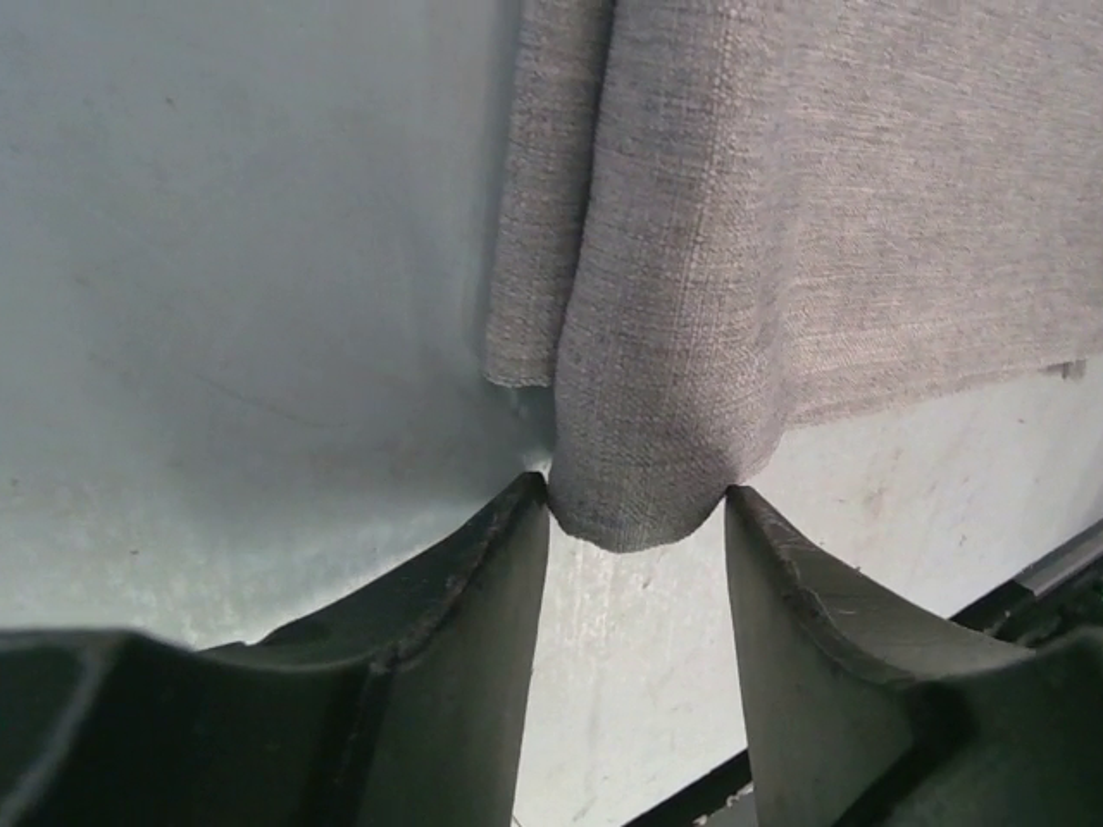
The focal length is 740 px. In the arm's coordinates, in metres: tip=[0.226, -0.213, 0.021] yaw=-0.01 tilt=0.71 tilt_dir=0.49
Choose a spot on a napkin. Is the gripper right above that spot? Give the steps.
Napkin: at (871, 224)
Where the gripper would land: (632, 504)
Offset right in the picture ~ 0.076 m
Offset up in the picture ~ 0.041 m
Picture right, in the arm's axes = (cos(yaw), sin(yaw)) = (cos(-0.01), sin(-0.01)) = (1.000, -0.010)
Picture up, in the arm's axes = (-sin(yaw), cos(yaw)) = (0.010, 1.000)
Move = offset right * picture right + offset up * picture up = 0.076 * (1.000, -0.010) + 0.041 * (0.010, 1.000) = (0.076, 0.040) m
New position = tip + move = (0.226, -0.213) + (0.076, 0.040) = (0.302, -0.173) m
Distance to move = sqrt(0.076**2 + 0.040**2) = 0.086 m
Lined up (within 0.02 m)? 0.086 >= 0.02, so no
